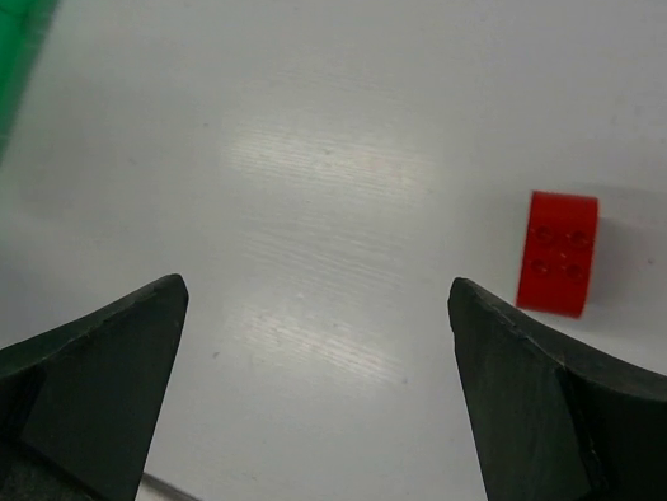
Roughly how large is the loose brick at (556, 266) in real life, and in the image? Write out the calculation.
Physical size ≈ 5.9 cm
Edges: (550, 312), (566, 195)
Size in pixels = √((566 - 550)² + (312 - 195)²) = 118 px
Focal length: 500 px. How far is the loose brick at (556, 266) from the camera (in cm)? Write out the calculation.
Distance = focal length × physical size / size in pixels = 500 × 5.9 / 118 = 25.0 cm
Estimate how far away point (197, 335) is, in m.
0.386
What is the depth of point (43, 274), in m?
0.447
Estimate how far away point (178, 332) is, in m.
0.143
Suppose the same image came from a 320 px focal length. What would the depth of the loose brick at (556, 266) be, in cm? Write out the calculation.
Distance = focal length × physical size / size in pixels = 320 × 5.9 / 118 = 16.0 cm
